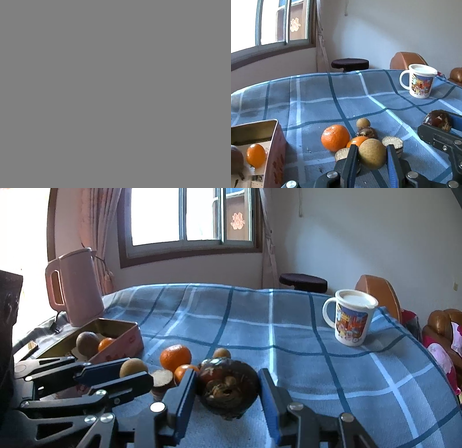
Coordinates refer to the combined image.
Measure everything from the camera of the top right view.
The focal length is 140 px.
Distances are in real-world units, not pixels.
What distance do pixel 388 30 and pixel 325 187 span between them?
2.566 meters

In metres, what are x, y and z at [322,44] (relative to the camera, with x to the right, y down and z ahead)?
(-0.449, -0.908, 2.353)

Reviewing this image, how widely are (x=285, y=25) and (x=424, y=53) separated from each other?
7.681ft

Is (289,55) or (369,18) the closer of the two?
(289,55)

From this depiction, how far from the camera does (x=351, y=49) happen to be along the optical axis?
2.526m

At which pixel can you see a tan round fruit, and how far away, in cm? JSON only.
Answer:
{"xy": [372, 153], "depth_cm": 9.6}

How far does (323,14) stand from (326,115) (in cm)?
242.5

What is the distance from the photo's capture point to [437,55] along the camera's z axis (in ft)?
6.809

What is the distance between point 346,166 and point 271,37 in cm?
181.6

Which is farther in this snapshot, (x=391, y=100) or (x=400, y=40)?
(x=400, y=40)

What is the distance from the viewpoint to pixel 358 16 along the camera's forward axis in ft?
7.377

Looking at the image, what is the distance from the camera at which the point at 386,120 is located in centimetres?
28.0

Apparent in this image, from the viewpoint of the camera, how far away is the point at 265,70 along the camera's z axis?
128.8 centimetres

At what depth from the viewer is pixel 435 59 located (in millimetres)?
2118

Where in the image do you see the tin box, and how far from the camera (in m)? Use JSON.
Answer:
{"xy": [276, 138], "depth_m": 0.183}

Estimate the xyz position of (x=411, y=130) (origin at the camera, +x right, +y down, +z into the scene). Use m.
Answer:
(0.123, 0.068, 0.231)

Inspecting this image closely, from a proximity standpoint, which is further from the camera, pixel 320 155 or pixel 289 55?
pixel 289 55

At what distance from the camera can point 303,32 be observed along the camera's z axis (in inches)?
83.82

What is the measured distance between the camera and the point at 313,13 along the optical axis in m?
2.058
